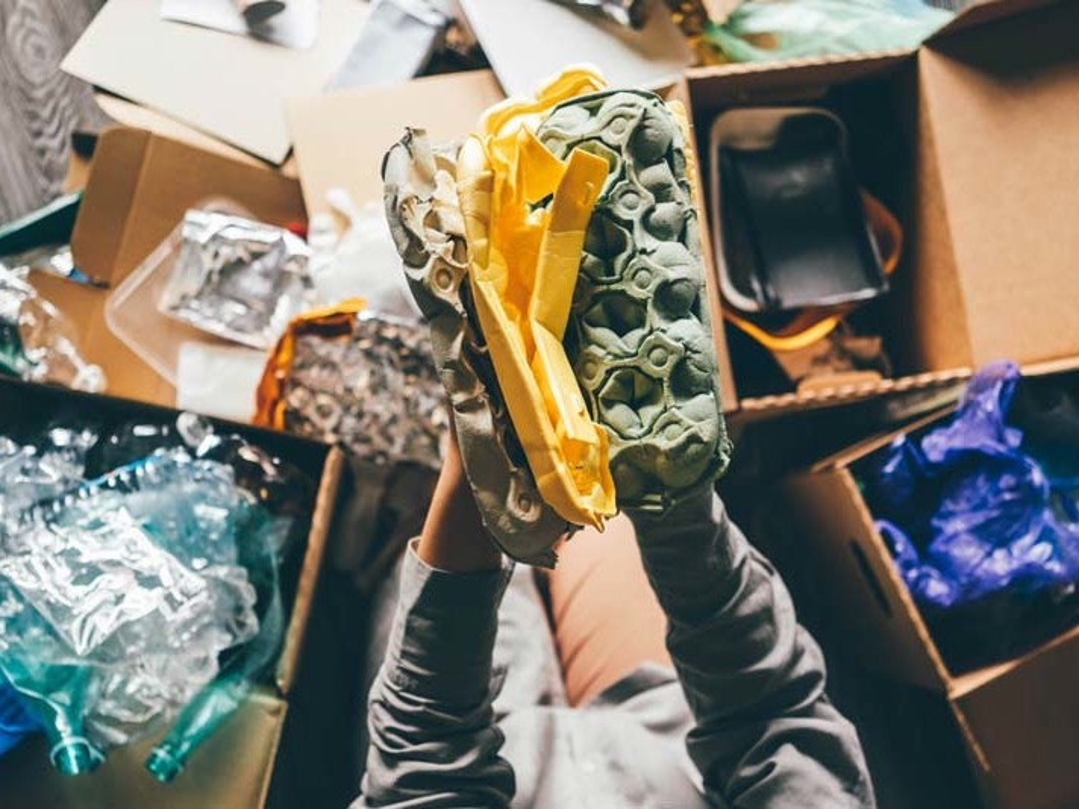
Q1. Estimate the distance from the camera to the gray pulp egg carton at pixel column 464, row 349.
A1. about 99.4 centimeters

Q2. Estimate the distance from the camera to the sweatshirt cuff at pixel column 444, row 630.
A2. about 114.3 centimeters

Q3. Estimate the distance from the camera to pixel column 738, row 627.
A3. about 117.9 centimeters

